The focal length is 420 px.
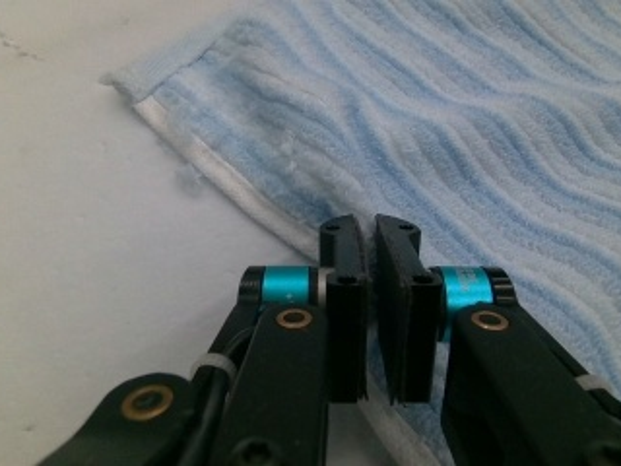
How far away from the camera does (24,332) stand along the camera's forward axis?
0.11 metres

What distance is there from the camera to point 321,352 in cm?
6.2

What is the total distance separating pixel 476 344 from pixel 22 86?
0.17 meters

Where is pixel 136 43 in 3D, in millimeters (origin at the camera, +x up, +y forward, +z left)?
(72, 162, 66)

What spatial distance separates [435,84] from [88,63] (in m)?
0.13

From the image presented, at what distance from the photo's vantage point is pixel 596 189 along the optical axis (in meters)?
0.13

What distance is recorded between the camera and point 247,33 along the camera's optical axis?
0.520ft

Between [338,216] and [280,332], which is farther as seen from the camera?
[338,216]

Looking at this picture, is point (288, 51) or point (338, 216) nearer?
point (338, 216)

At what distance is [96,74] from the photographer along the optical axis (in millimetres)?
153

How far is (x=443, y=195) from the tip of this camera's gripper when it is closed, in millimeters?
29

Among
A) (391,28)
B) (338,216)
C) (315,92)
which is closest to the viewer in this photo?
(338,216)

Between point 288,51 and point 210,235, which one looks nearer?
point 210,235

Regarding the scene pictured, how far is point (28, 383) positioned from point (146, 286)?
0.03 m

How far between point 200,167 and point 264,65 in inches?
1.81

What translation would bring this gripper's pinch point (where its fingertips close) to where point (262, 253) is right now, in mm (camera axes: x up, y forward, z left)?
(2, 1, 26)

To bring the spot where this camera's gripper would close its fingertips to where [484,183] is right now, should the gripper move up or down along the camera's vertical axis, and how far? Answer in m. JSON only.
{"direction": "up", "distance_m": 0.023}

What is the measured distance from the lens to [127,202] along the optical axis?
0.13 m

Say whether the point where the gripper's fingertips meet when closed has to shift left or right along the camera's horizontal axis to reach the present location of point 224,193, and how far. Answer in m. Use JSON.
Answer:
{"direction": "left", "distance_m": 0.039}

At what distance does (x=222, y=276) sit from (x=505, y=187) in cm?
9.0

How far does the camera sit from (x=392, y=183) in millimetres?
113

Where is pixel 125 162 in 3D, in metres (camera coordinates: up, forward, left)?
(0.022, 0.133, 0.058)

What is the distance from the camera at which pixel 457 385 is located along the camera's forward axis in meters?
0.07

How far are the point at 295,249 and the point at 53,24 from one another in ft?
0.47

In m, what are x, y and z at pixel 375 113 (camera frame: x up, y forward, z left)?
(0.039, 0.138, -0.022)

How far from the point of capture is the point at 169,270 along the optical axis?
0.378 ft

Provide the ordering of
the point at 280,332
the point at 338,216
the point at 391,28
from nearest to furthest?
1. the point at 280,332
2. the point at 338,216
3. the point at 391,28
